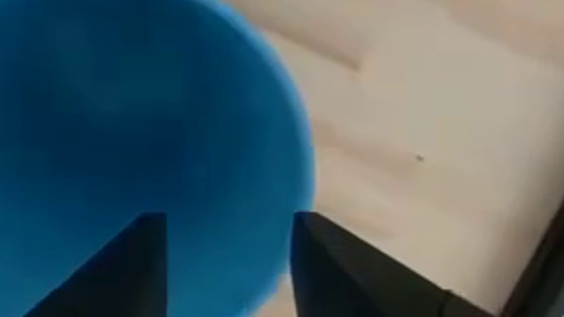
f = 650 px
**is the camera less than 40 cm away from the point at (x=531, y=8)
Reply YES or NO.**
YES

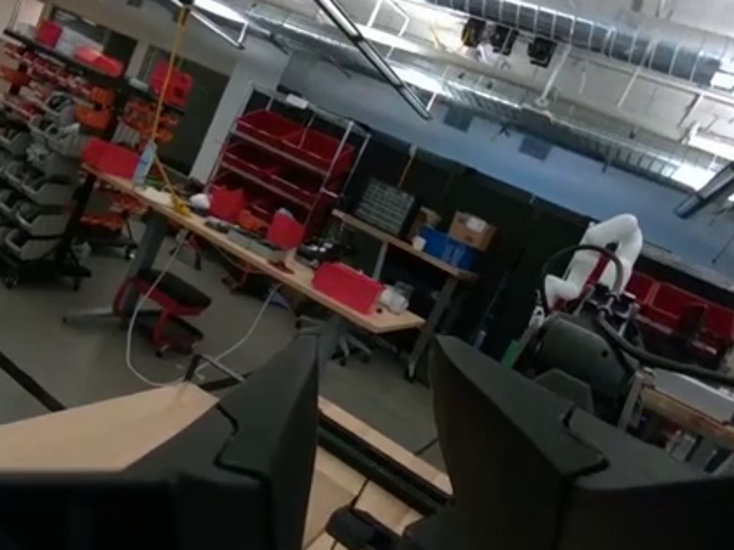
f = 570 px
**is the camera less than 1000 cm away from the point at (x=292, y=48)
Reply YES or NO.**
YES

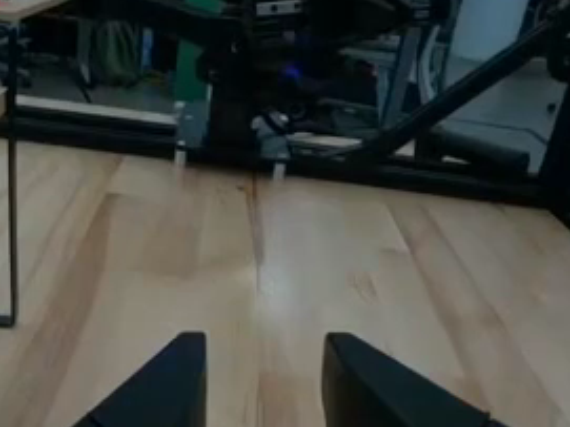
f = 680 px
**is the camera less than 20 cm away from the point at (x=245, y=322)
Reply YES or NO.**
NO

